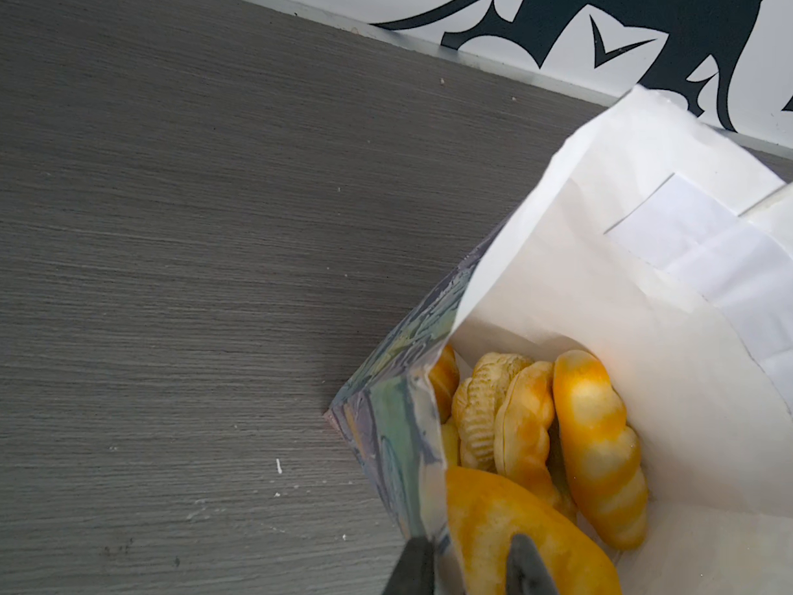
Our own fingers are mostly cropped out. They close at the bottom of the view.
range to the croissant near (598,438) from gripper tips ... 0.164 metres
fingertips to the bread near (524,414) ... 0.148 metres
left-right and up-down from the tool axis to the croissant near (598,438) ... right: 0.079 metres and down: 0.074 metres
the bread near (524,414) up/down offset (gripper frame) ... down: 0.063 metres
